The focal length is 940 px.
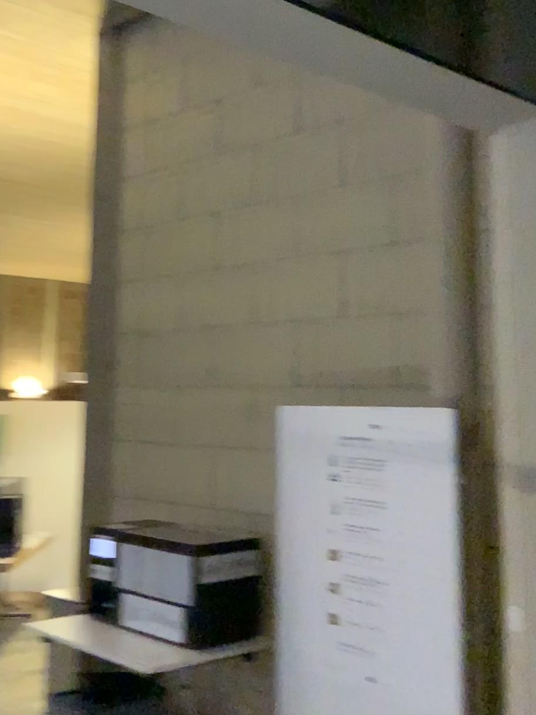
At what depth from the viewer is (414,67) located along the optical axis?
9.11 feet

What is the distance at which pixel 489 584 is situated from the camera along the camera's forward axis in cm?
403

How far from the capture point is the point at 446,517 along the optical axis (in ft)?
13.3

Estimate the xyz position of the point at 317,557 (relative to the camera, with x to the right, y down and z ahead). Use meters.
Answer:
(0.25, 1.00, 4.82)

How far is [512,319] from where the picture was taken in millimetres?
3509

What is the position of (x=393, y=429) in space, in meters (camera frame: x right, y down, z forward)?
(0.57, 0.33, 4.34)

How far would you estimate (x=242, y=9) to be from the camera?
242cm

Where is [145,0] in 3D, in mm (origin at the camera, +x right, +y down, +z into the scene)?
(-318, -921, 2358)

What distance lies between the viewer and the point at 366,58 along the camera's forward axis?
2.70 metres

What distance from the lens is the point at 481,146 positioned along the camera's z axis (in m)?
4.10

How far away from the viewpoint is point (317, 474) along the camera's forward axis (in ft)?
15.8

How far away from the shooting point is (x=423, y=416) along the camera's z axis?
4163 millimetres
